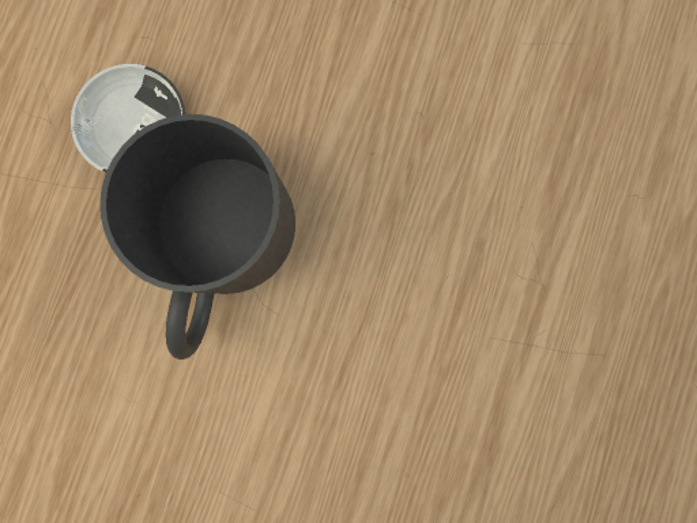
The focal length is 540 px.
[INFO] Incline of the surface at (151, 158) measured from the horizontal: 90 deg
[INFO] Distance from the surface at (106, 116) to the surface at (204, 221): 0.093 m
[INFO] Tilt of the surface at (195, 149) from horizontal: 90 deg
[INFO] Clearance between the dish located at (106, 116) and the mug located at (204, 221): 0.007 m
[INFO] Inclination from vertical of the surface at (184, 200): 90 deg
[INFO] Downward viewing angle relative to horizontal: 86 deg
